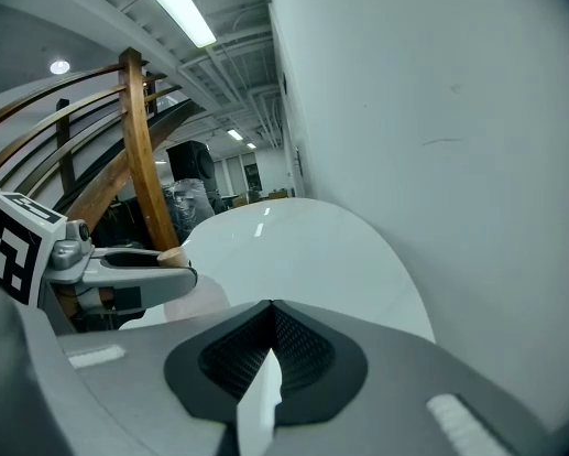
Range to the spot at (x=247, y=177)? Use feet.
13.1 ft
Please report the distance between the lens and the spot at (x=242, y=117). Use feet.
9.6 ft
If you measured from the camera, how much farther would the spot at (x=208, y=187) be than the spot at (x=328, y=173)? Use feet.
5.5 ft
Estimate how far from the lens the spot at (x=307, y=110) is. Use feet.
2.3 ft
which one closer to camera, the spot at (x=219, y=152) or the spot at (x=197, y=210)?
The spot at (x=197, y=210)
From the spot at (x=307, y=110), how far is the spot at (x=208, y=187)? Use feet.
6.7 ft
